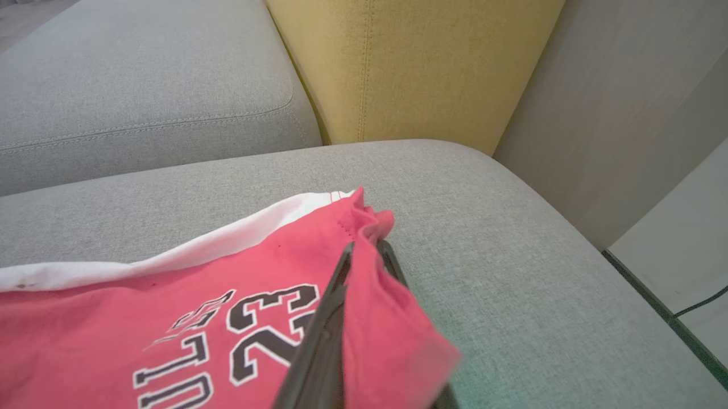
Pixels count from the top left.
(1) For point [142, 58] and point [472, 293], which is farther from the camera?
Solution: point [142, 58]
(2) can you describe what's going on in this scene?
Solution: a gripper is over a grey upholstered seat, with a red and white printed shirt bunched up at its jaws. behind it there's a yellow upholstered section and another grey cushion. a pale wall and a bit of dark cable show on the right.
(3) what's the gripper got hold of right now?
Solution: it's pinching a bunched-up fold of the red shirt with the number 23 on it.
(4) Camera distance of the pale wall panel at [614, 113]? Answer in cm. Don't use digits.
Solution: thirty-six centimetres
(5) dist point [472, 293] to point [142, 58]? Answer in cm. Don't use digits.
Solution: fifty-seven centimetres
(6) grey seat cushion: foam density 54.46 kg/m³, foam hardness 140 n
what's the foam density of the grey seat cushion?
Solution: 54.46 kg/m³
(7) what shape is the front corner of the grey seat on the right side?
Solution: it's a smooth, rounded corner.
